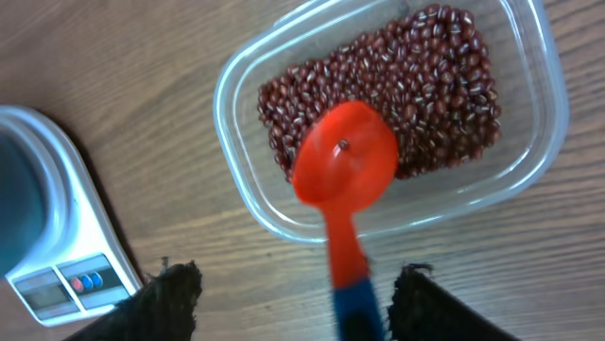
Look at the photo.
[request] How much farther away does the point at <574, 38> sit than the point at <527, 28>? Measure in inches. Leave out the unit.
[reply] 2.2
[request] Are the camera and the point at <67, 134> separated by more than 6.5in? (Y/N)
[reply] Y.
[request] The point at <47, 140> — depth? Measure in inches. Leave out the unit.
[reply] 10.7
